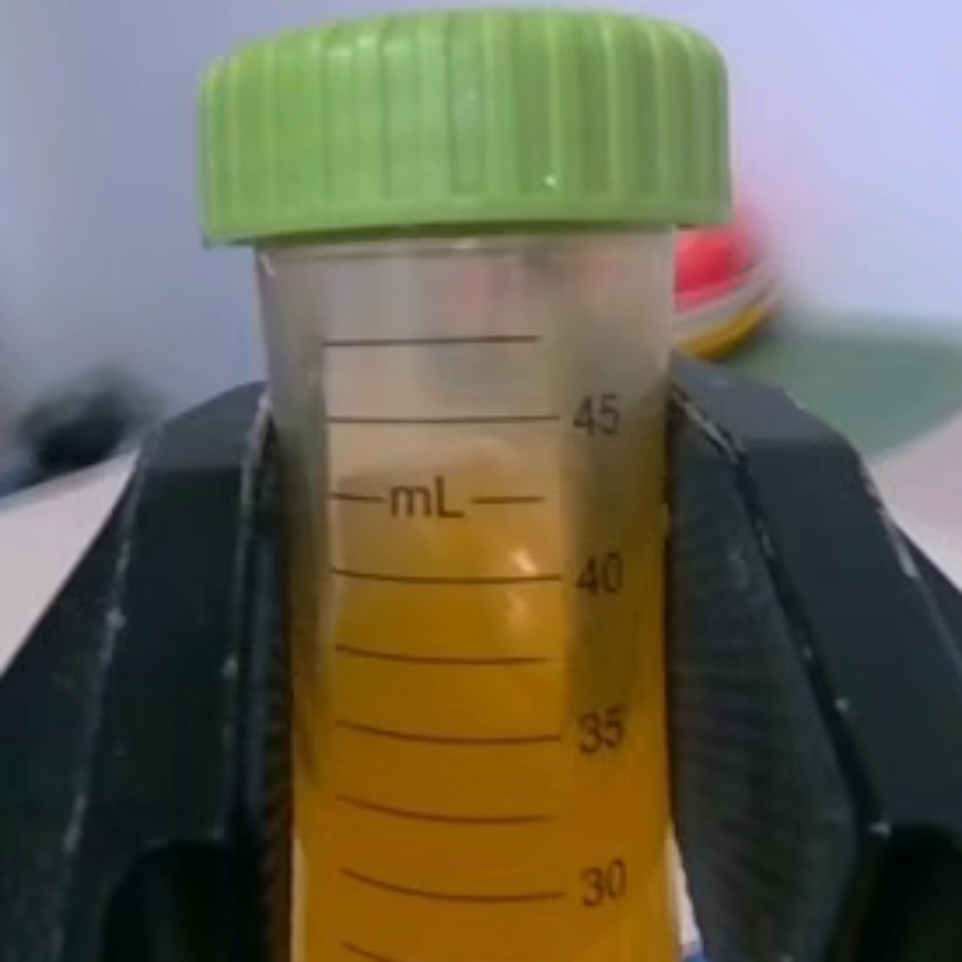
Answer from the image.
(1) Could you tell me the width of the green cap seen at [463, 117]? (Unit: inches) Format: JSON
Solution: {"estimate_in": 0.5}
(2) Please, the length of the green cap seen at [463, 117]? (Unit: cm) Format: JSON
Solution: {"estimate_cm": 3.1}
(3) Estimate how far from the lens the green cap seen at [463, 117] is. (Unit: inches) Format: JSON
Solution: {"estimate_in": 2.9}
